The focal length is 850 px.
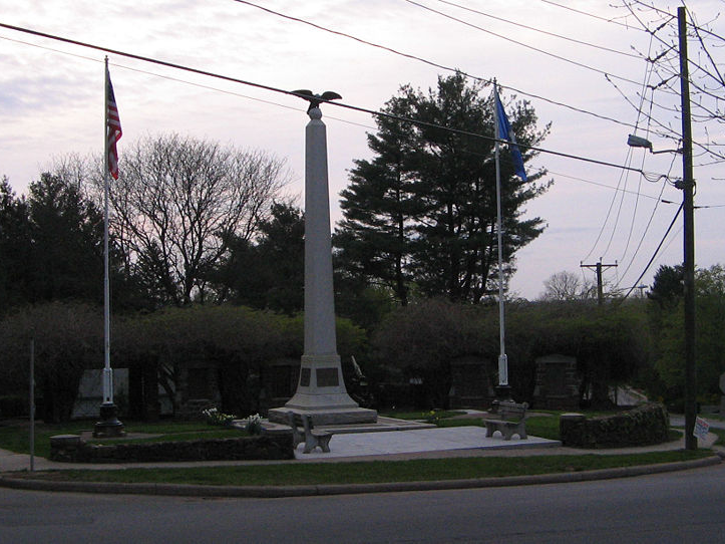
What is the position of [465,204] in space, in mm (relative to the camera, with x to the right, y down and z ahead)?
(5782, -3790, 47733)

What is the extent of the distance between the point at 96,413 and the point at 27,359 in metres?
11.1

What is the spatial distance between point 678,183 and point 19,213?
3295cm

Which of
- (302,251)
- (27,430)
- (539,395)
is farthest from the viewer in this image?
(302,251)

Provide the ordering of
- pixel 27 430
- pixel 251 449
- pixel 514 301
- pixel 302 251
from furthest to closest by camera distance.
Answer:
pixel 302 251 → pixel 514 301 → pixel 27 430 → pixel 251 449

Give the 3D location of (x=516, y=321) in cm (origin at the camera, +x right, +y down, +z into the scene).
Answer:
(644, 207, 3557)

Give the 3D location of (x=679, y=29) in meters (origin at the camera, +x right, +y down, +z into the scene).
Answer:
(5.93, -4.53, 15.94)

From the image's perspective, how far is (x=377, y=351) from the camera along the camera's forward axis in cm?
3647

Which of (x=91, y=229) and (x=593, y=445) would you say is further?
(x=91, y=229)

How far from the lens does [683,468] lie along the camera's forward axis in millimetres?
16825

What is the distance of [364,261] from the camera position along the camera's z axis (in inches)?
1956

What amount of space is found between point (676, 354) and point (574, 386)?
23.3 metres

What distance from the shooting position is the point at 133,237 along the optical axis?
4794 cm

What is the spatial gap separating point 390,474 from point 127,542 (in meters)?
6.50

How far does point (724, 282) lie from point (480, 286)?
17.5 metres

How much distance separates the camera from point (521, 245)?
48.2 metres

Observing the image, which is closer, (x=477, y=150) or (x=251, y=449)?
(x=251, y=449)

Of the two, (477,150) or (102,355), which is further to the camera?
(477,150)

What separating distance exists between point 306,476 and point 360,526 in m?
4.74

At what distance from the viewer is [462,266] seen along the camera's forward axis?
48515 millimetres

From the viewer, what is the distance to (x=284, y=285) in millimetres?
50420

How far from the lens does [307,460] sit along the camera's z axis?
16.8m

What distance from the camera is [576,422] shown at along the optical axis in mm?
18908
